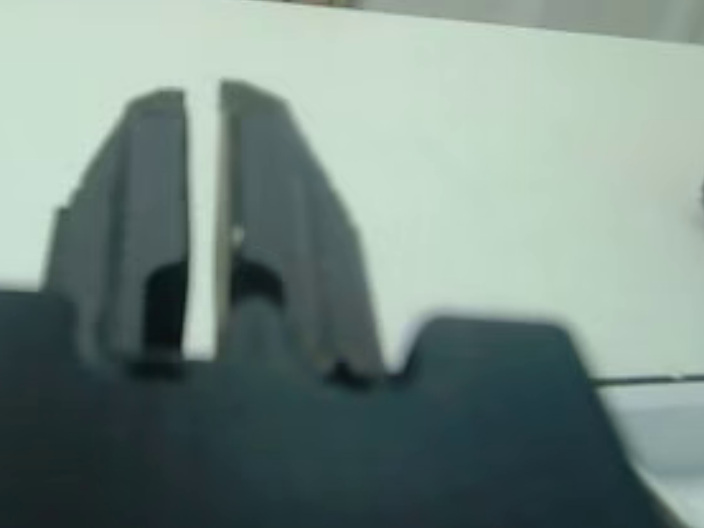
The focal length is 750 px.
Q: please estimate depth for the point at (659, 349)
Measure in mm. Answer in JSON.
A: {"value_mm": 268}
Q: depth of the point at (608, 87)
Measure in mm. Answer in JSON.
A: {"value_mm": 575}
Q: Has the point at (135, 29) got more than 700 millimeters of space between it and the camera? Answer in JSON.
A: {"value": false}
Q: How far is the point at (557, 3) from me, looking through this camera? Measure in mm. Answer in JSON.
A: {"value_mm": 2741}
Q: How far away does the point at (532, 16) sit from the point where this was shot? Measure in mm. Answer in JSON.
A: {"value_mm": 2744}
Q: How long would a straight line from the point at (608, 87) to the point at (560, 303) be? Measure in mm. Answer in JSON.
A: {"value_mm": 345}
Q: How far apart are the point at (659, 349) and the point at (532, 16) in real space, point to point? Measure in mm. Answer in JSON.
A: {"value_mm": 2690}
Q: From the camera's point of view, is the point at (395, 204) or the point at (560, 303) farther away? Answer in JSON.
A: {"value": "point at (395, 204)"}
